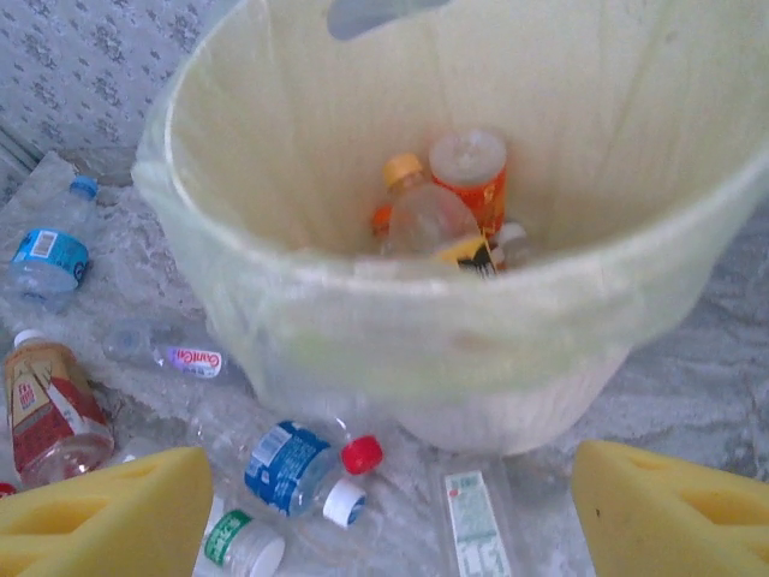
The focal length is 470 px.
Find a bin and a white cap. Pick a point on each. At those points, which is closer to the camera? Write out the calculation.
Bin: at (629, 105), depth ≈ 28.6 cm
White cap: at (343, 505), depth ≈ 34.8 cm
Comparison: 28.6 < 34.8
Closer: bin
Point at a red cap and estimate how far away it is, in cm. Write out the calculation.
Location: (362, 453)
Edges: (343, 464), (380, 446)
Span in pixels = √((380 − 343)² + (464 − 446)²) = 41 px
True span ≈ 3.2 cm
Depth = focal length × true span ÷ span in pixels = 470 × 3.2 ÷ 41 = 36.7 cm
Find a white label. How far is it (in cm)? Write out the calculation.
Location: (482, 558)
Edges: (453, 531), (496, 522)
Span in pixels = √((496 − 453)² + (531 − 522)²) = 44 px
True span ≈ 2.9 cm
Depth = focal length × true span ÷ span in pixels = 470 × 2.9 ÷ 44 = 31.0 cm
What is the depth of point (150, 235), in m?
0.621
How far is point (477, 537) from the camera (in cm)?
30.5
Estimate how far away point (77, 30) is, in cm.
57.4
